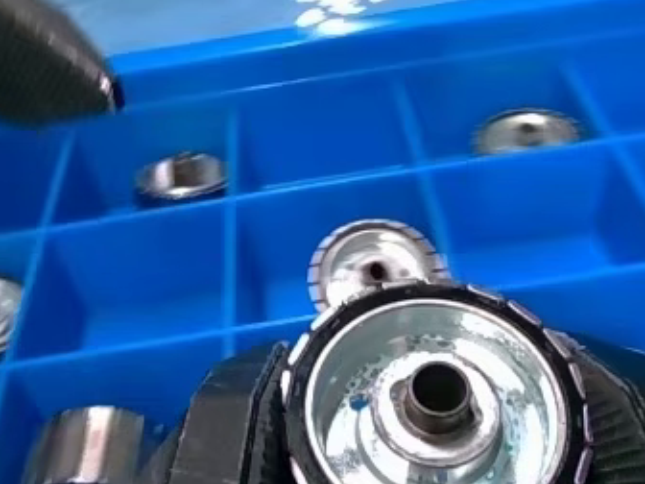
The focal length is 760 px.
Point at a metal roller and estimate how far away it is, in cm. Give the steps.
Position in the image: (440, 436)
Endpoints: (292, 472), (585, 414)
Apparent span = √((585 − 292)² + (472 − 414)²) = 299 px
Physical span ≈ 3.2 cm
Distance = focal length × physical span ÷ apparent span = 760 × 3.2 ÷ 299 = 8.1 cm
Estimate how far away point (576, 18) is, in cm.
22.8
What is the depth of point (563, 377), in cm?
8.4
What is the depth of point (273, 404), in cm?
8.3
